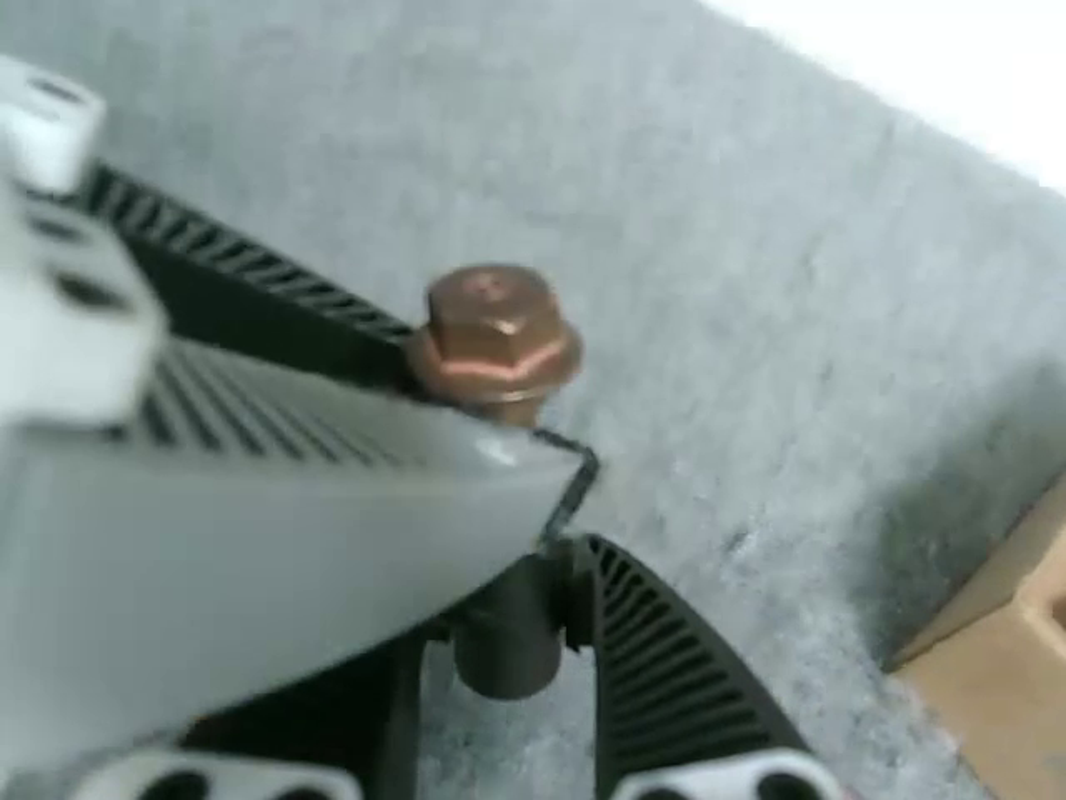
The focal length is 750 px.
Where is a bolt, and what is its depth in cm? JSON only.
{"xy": [497, 349], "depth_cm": 9.1}
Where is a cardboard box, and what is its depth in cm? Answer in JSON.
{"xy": [986, 665], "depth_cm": 17.1}
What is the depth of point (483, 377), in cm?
9.3
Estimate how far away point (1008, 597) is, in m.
0.166
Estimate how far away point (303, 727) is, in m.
0.078
